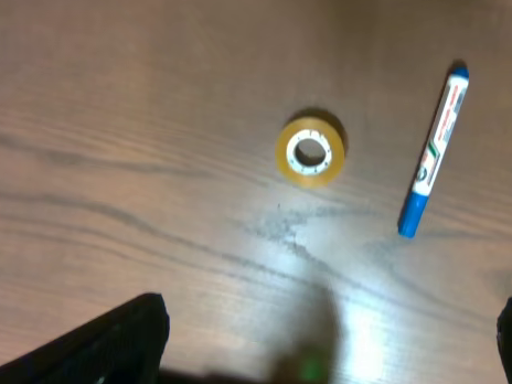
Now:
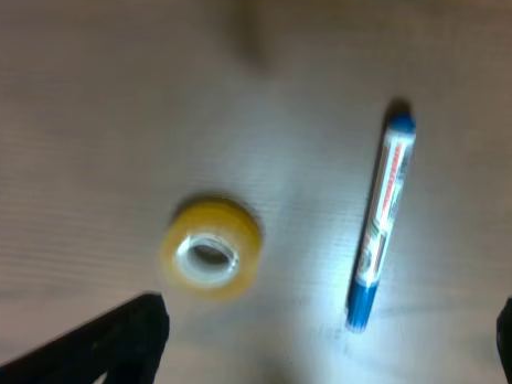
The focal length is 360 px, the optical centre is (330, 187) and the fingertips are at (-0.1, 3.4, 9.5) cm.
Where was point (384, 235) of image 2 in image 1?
[438, 155]
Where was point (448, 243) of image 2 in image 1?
[482, 177]
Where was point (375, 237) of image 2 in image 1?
[431, 156]
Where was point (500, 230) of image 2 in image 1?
out of view
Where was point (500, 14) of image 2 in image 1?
out of view
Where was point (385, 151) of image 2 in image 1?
[447, 89]
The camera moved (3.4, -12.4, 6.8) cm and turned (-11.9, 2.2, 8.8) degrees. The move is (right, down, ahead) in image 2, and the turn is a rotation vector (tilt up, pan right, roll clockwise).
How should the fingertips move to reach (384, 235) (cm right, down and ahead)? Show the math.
Same point in image 1: (438, 155)
Lens distortion: small
Without the rotation = (438, 155) rotated by (11.9, -2.2, -8.8) degrees = (415, 62)
Disparity in y = 62 - 235 = -173 px
Pixels from centre = 62 - 187 = -125 px
Depth = (focal length * move down - pixels from centre * move ahead) / disparity = (360 * (-12.4) - (-125) * 6.8) / (-173) = (-4464 - (-850)) / (-173) = -3614 / (-173) = 20.9 cm
Right of the camera = (x - centre x) * depth / focal length = (384 - 330) * 20.9 / 360 = 3.1 cm
Down from the camera = (y - centre y) * depth / focal length = (235 - 187) * 20.9 / 360 = 2.8 cm
Offset = (right, down, depth) - fingertips = (3.1, 2.8, 20.9) - (-0.1, 3.4, 9.5) = (3.2, -0.6, 11.4) cm
Between the fingers? no
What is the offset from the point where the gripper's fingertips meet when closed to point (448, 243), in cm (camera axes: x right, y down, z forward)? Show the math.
Same point in image 1: (482, 177)
Lens distortion: small
Without the rotation = (482, 177) rotated by (11.9, -2.2, -8.8) degrees = (462, 79)
Disparity in y = 79 - 243 = -164 px
Pixels from centre = 79 - 187 = -108 px
Depth = (focal length * move down - pixels from centre * move ahead) / disparity = (360 * (-12.4) - (-108) * 6.8) / (-164) = (-4464 - (-734.4)) / (-164) = -3729.6 / (-164) = 22.7 cm
Right of the camera = (x - centre x) * depth / focal length = (448 - 330) * 22.7 / 360 = 7.4 cm
Down from the camera = (y - centre y) * depth / focal length = (243 - 187) * 22.7 / 360 = 3.5 cm
Offset = (right, down, depth) - fingertips = (7.4, 3.5, 22.7) - (-0.1, 3.4, 9.5) = (7.5, 0.1, 13.2) cm
Between the fingers? no
